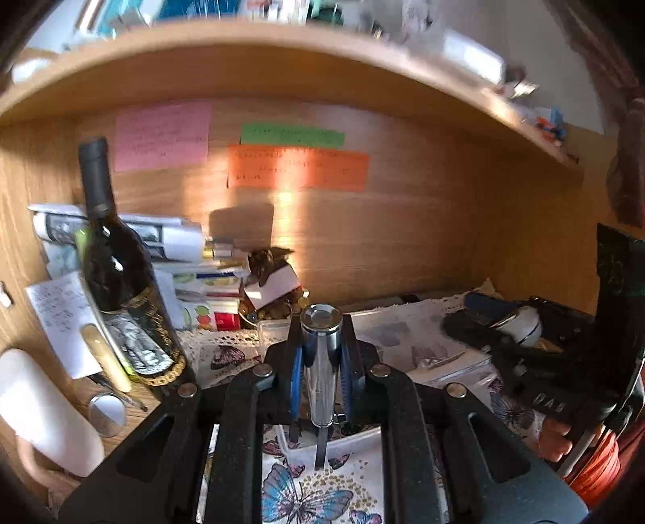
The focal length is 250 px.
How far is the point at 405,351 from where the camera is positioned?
0.352 m

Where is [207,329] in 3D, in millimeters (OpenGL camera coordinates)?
(-145, -86, -278)

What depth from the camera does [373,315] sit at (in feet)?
1.325

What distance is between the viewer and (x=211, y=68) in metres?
0.125

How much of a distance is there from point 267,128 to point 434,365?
1.238 feet

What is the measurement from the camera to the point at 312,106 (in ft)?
0.948

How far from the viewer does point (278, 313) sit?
0.335 metres

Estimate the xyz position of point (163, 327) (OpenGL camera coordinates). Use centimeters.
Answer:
(-15.3, -6.4, -19.5)

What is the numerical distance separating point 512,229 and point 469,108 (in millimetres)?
372

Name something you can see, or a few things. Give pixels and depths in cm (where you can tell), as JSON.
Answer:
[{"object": "white cylinder", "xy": [44, 411]}, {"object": "shelf", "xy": [282, 65], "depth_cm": 12.7}, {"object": "dark wine bottle", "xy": [121, 274], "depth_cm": 14.8}, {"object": "butterfly cloth", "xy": [306, 488]}, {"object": "chrome metal cylinder", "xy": [321, 363], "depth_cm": 10.5}]

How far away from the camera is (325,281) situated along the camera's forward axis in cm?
44.1

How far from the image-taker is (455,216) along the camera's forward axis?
1.491ft

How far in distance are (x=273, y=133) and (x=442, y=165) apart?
0.298 metres

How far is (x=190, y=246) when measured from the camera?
220 millimetres

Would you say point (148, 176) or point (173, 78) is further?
point (148, 176)

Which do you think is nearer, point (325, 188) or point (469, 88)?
point (469, 88)

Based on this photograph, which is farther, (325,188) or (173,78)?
(325,188)

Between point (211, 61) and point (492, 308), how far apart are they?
0.275 meters
